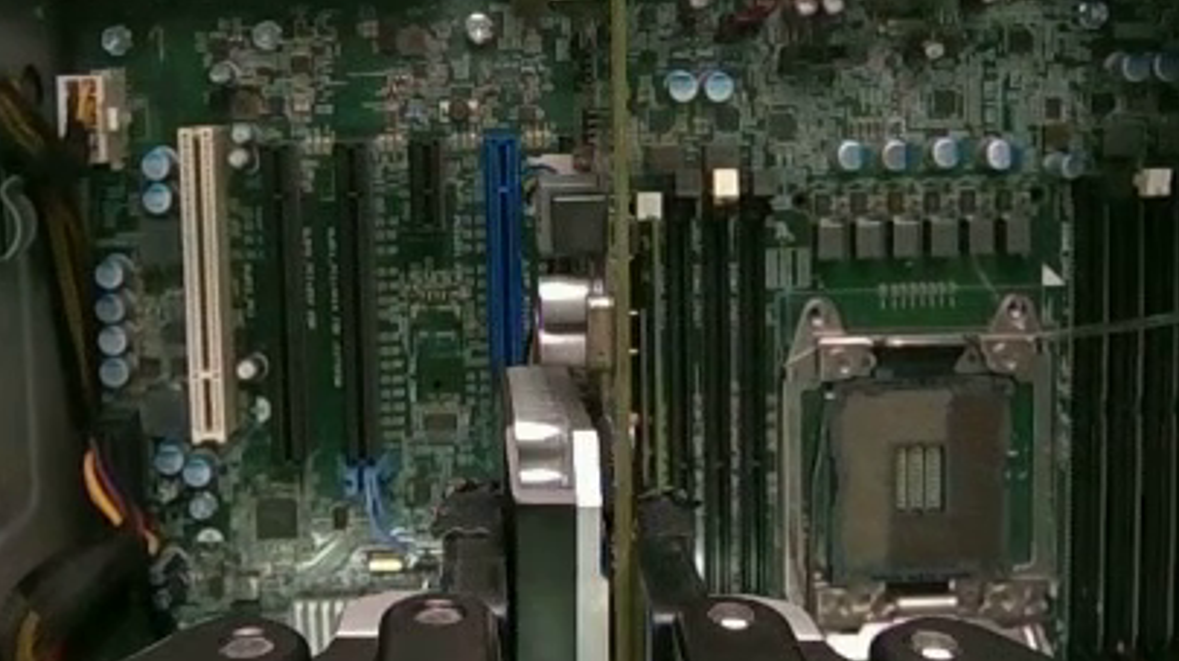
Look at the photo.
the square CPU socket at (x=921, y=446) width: 5 cm
